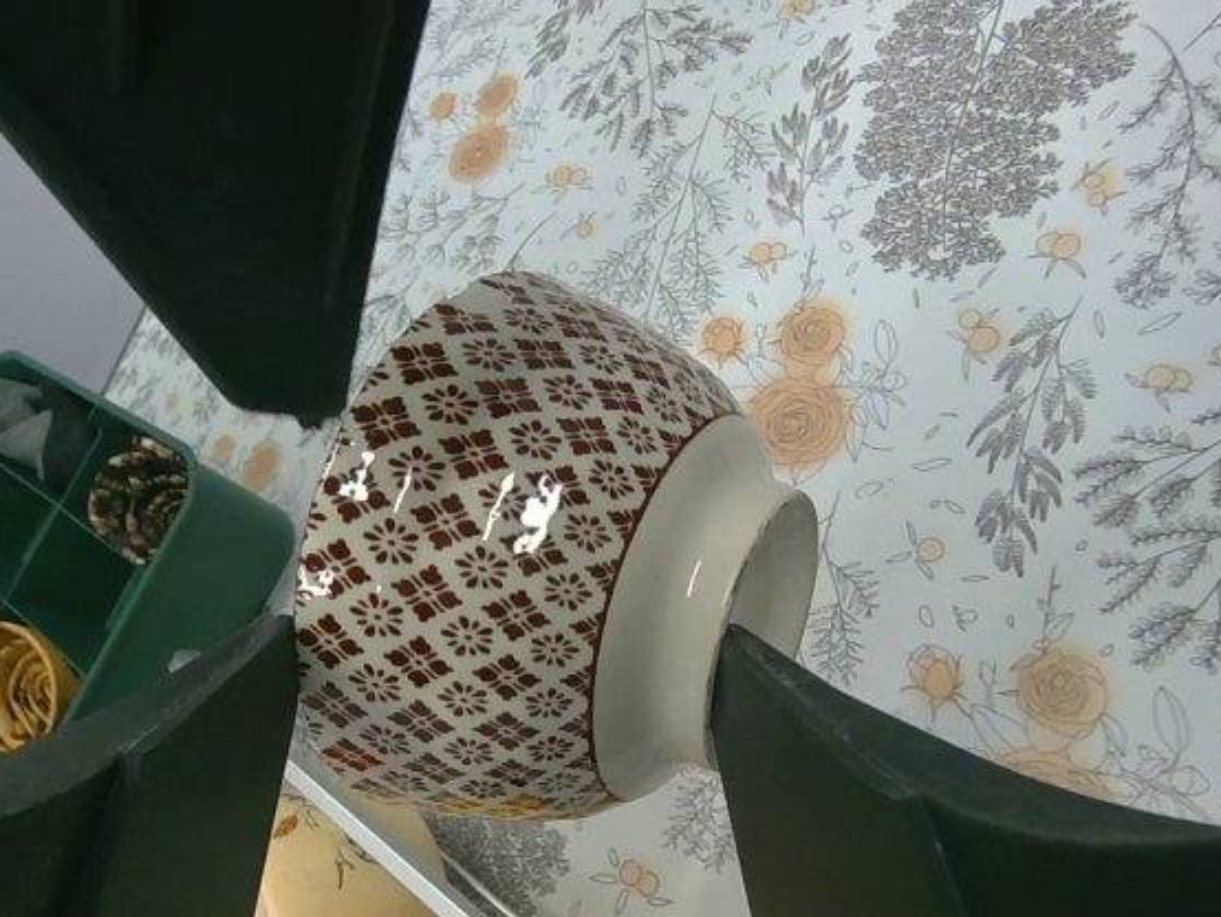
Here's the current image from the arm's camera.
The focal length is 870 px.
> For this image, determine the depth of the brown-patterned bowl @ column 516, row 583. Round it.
Looking through the camera, the brown-patterned bowl @ column 516, row 583 is about 13 centimeters away.
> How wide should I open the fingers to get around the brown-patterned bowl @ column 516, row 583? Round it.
In reality, the brown-patterned bowl @ column 516, row 583 is 7 centimeters wide.
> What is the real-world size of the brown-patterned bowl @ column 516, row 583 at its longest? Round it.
Tip to tip, the brown-patterned bowl @ column 516, row 583 measures about 9 centimeters.
